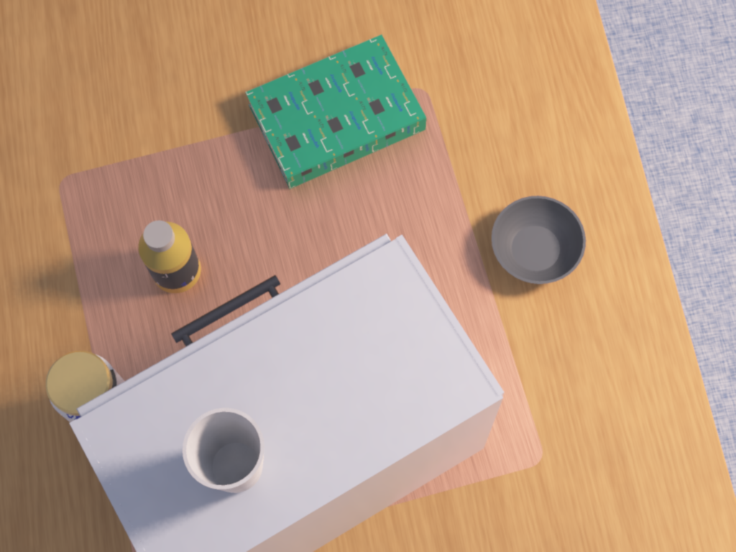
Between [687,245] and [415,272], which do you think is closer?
[415,272]

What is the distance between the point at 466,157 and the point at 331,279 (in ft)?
1.16

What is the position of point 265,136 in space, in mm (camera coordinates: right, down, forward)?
(-118, -161, 1399)

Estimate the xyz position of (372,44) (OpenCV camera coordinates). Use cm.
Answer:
(0.5, -26.6, 140.0)

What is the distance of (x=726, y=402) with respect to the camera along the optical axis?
2.04 m

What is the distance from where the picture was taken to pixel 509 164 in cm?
138.3

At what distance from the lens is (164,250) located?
1249 mm

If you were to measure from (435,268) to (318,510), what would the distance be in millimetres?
389

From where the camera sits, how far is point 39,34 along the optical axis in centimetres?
144.9

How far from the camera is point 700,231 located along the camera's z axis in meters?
2.14

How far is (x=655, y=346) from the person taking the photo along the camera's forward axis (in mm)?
1311

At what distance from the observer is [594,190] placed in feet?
4.50

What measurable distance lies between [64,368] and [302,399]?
0.26 meters

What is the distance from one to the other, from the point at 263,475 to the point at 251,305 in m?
0.33

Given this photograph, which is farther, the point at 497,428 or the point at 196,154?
the point at 196,154

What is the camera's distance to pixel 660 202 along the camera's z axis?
7.077ft

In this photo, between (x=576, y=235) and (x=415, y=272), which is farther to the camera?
(x=576, y=235)
